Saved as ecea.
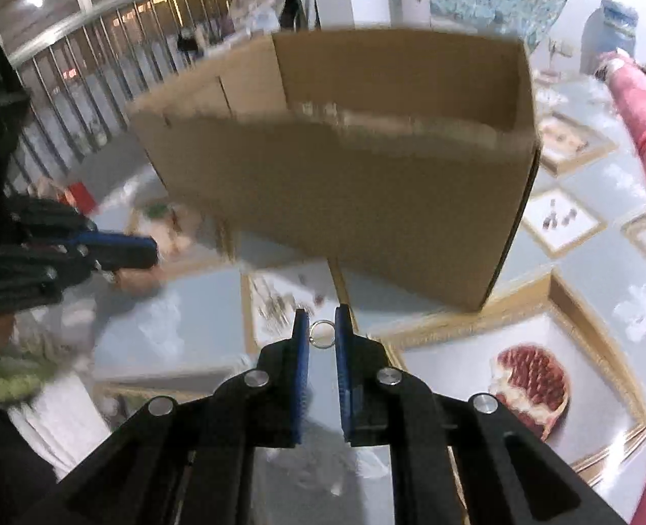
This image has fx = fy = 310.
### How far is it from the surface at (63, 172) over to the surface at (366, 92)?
Around 2522mm.

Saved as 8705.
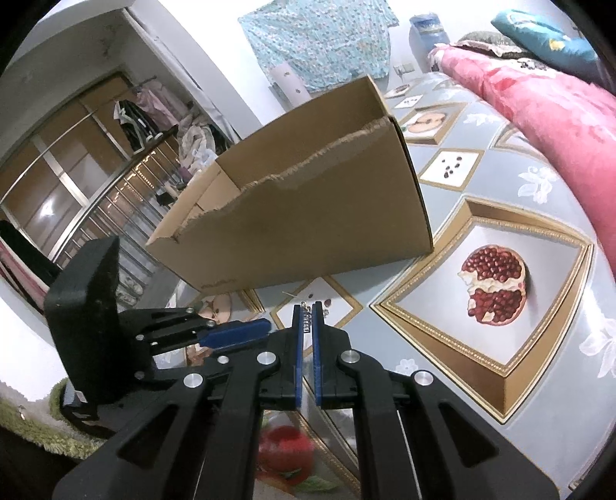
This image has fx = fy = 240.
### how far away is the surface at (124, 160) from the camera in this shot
Roughly 1969mm from the viewpoint.

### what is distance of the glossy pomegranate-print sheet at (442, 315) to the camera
Somewhere near 137mm.

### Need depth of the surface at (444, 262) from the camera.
Approximately 161mm.

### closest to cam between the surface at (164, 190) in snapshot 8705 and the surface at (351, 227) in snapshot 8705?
That's the surface at (351, 227) in snapshot 8705.

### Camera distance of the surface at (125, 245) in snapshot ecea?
Looks like 162mm.

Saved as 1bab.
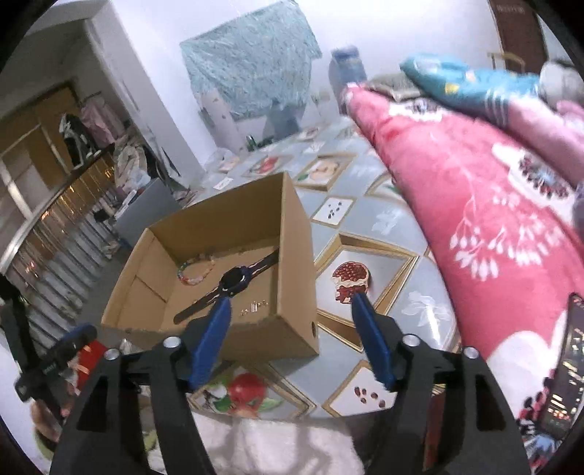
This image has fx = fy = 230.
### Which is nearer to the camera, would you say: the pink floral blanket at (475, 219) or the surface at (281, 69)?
The pink floral blanket at (475, 219) is closest.

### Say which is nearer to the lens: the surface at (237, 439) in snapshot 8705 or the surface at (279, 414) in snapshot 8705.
The surface at (237, 439) in snapshot 8705 is closer.

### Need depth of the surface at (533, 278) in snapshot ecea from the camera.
That's 172mm.

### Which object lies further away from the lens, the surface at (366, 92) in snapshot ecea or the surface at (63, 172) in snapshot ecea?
I'd go with the surface at (63, 172) in snapshot ecea.

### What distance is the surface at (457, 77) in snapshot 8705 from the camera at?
It's roughly 370mm from the lens.

